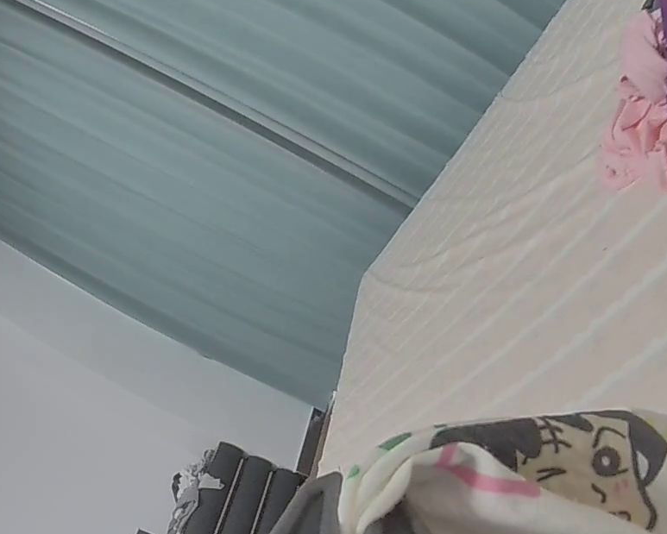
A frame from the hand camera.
Which one's nearer, the surface at (523, 326) or the surface at (268, 499)?
the surface at (523, 326)
Tell me the distance from the viewpoint to the surface at (415, 254).
1.26 m
Which one is more in the foreground, the surface at (220, 378) or the surface at (290, 281)?
the surface at (290, 281)
how far the surface at (430, 127) from the surface at (415, 254)
0.65 m
